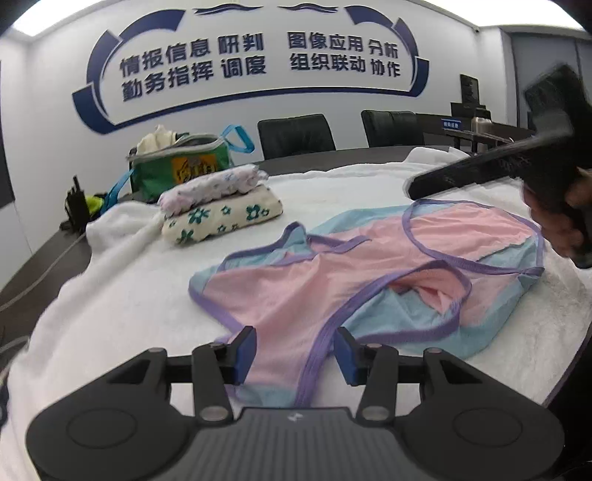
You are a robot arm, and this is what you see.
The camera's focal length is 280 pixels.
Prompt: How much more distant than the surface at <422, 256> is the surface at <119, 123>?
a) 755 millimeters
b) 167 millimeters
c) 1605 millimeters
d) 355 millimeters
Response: c

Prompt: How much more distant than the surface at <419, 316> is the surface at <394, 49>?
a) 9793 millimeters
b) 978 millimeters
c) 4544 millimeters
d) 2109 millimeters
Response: d

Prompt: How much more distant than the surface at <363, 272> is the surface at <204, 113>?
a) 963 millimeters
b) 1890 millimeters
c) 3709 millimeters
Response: b

